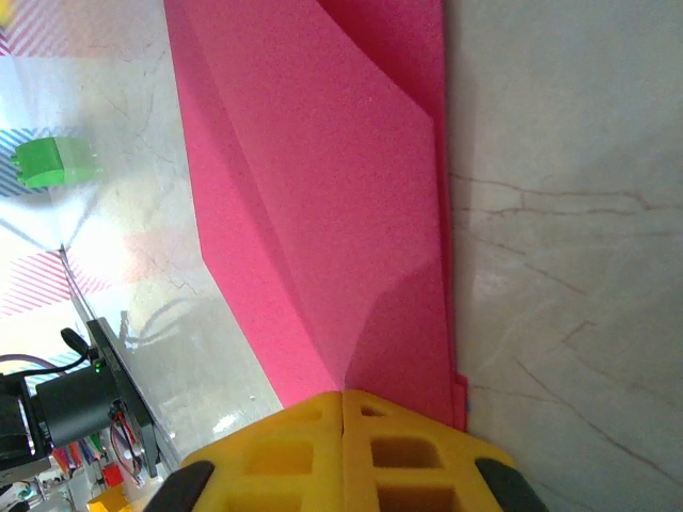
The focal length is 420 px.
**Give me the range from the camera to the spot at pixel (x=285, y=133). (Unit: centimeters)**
8.1 cm

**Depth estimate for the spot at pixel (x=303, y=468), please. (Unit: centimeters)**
7.2 cm

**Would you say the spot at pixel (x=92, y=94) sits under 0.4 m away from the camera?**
yep

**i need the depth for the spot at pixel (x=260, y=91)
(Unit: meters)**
0.084 m

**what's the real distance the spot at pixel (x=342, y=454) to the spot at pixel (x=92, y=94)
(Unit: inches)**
9.0 in

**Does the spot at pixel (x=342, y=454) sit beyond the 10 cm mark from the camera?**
nope

